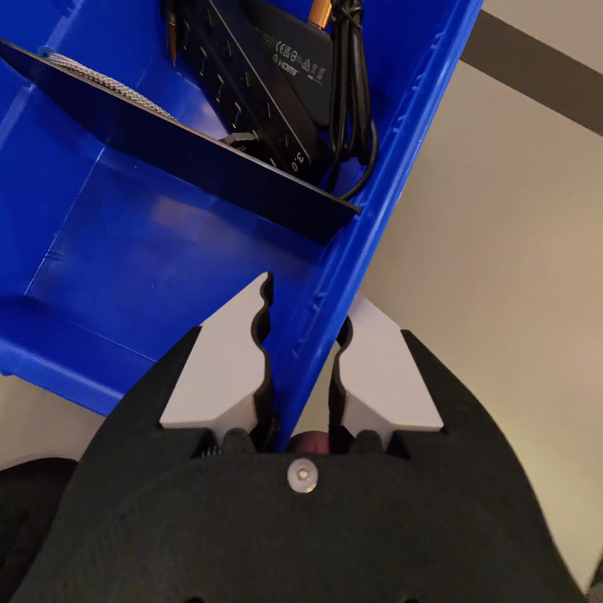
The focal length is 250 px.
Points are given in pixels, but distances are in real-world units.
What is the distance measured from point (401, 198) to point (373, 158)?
0.271 feet

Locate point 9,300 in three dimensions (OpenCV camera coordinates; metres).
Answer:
(-0.198, -0.001, 0.171)

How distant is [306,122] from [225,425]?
16.8cm

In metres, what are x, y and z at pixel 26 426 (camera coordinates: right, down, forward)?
(-0.198, 0.090, 0.182)

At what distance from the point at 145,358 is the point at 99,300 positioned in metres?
0.054

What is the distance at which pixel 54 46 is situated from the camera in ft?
0.456

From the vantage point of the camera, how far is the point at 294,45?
161 millimetres

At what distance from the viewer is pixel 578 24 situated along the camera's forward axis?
20.8 cm

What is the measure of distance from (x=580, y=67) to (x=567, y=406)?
10.68 inches

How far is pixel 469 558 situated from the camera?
1.57 inches

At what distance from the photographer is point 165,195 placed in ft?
0.610

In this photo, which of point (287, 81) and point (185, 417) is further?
point (287, 81)

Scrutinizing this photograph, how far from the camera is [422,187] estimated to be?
19.9 centimetres

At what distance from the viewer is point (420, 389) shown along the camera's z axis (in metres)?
0.071

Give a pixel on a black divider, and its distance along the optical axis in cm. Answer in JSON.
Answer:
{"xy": [195, 169], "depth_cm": 15.7}

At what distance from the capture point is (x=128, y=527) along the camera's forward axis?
4.3 cm

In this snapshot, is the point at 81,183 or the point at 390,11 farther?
the point at 81,183
